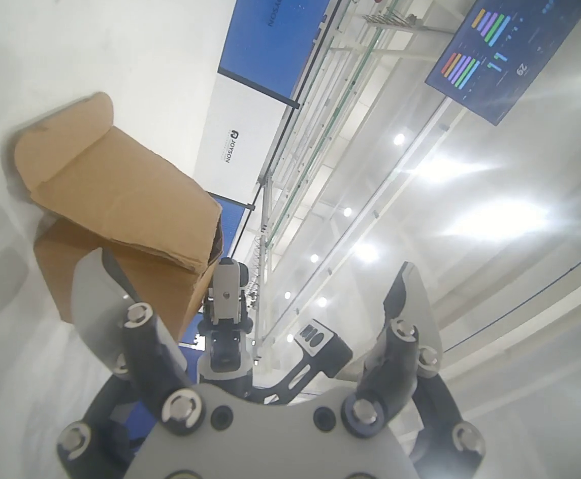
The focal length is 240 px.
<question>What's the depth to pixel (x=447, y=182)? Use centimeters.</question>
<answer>Approx. 442.4 centimeters.</answer>
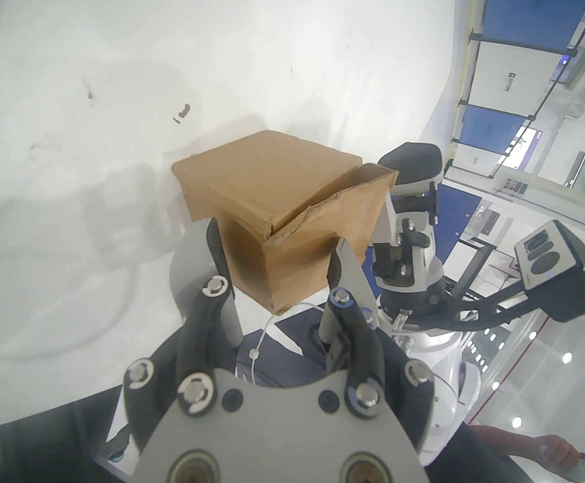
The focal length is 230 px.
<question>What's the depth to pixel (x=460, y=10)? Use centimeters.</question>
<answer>Approx. 210.2 centimeters.</answer>
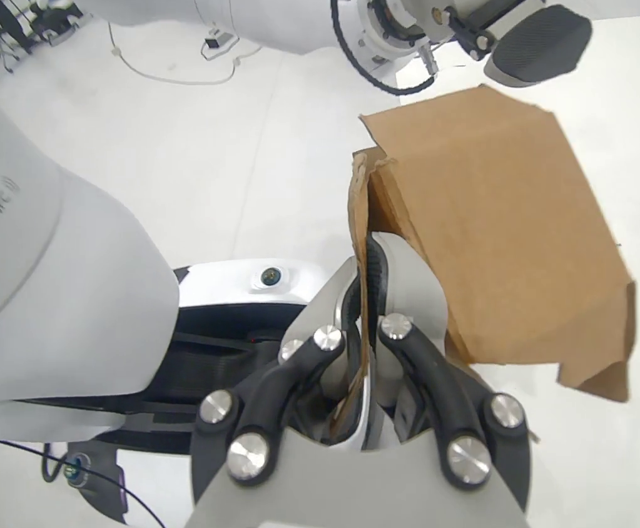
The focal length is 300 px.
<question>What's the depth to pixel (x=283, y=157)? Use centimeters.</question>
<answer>Approx. 150.1 centimeters.</answer>
